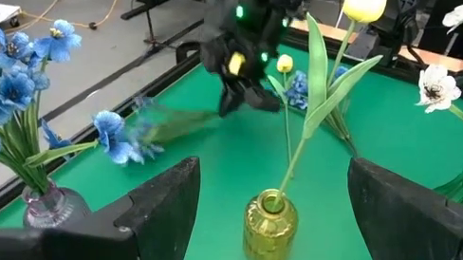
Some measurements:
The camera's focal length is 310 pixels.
Of left or right, which half of the picture lacks the purple vase @ [56, 209]?

right

From which side should air be blown at the purple vase @ [56, 209] to move it toward the photo's middle, left or right?

left

